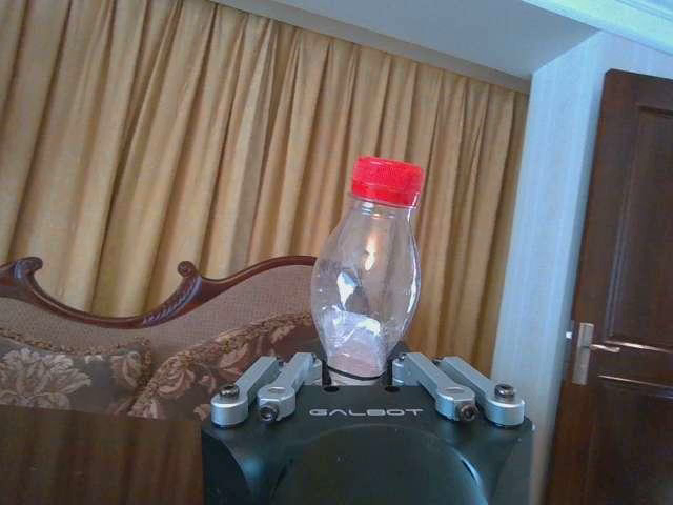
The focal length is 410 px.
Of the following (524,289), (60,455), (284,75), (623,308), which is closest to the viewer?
(60,455)

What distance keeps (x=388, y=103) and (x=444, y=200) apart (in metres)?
0.667

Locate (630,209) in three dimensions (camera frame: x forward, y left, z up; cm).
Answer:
(161.2, -117.8, 17.8)

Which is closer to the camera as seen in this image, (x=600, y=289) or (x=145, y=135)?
(x=600, y=289)

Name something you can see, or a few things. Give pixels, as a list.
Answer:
- bottle [367,276]

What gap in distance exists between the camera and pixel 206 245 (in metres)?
2.164

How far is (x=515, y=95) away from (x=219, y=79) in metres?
1.839

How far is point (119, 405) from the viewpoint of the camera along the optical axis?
1.326 meters

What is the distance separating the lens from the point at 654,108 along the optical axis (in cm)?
163.4

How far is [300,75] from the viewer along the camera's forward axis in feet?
7.576

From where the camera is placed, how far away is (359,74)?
2.403 m

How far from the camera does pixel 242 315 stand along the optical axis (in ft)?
5.311

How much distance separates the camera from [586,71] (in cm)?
180.4

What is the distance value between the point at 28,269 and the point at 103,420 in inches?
54.26

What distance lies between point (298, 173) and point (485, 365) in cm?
162.5

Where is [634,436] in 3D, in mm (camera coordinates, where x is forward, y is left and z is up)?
(1574, -1166, -699)

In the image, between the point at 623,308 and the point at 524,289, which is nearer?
the point at 623,308

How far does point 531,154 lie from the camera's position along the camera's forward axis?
81.98 inches
